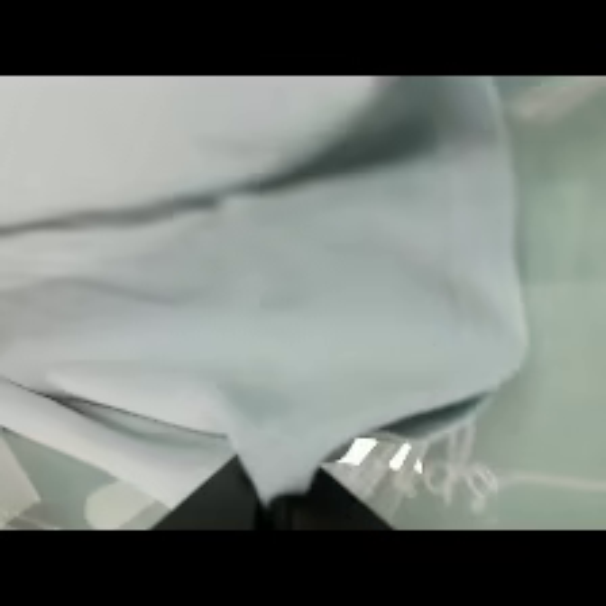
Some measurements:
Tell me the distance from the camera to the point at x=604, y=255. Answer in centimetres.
16.5 centimetres.
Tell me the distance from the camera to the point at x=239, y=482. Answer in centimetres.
15.6 centimetres.
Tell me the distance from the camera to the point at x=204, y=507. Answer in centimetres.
14.1 centimetres.
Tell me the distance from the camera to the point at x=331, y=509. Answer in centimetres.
14.0 centimetres.
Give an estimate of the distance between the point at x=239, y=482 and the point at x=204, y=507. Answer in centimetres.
1.7 centimetres.
